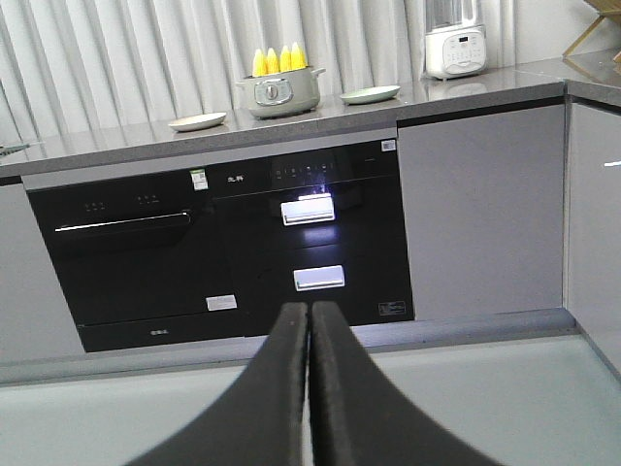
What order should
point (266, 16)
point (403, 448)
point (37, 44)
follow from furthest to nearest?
1. point (37, 44)
2. point (266, 16)
3. point (403, 448)

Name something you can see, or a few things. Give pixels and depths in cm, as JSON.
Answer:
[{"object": "corn", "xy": [285, 61], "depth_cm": 162.4}, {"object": "cream plate", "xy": [197, 120], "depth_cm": 167.0}]

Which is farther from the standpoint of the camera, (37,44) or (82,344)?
(37,44)

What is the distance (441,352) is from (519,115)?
2.582ft

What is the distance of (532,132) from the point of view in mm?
1359

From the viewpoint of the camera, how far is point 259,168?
4.790 ft

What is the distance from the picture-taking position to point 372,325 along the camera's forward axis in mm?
1637

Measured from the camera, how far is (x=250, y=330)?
167.8 centimetres

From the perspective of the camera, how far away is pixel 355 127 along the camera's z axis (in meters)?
1.388

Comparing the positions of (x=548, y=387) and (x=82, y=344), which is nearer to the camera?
(x=548, y=387)

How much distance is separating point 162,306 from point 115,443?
1.418ft

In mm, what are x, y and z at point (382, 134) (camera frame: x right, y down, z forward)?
(209, -243, 1398)

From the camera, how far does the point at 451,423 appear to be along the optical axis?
1300mm

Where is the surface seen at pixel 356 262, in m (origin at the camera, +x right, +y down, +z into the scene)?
(0.147, 0.146, 1.552)

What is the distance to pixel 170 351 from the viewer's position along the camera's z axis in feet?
5.698

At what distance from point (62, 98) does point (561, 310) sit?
2104mm

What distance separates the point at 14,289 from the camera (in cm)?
166.8

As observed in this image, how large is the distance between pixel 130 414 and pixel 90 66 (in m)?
1.386
